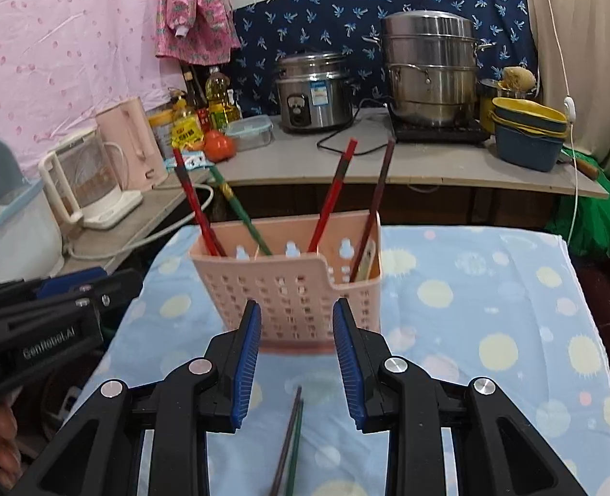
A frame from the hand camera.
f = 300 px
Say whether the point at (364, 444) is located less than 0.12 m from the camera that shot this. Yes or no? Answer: No.
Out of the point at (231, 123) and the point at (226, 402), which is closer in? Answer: Should be the point at (226, 402).
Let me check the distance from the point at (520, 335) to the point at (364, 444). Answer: They're about 0.225 m apart.
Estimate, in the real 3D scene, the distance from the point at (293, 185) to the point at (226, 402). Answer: I get 0.755 m.
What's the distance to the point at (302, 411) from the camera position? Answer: The depth is 0.275 m.
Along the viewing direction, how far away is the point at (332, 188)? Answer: That's 0.276 m.
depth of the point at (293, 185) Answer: The point at (293, 185) sits about 0.795 m away.
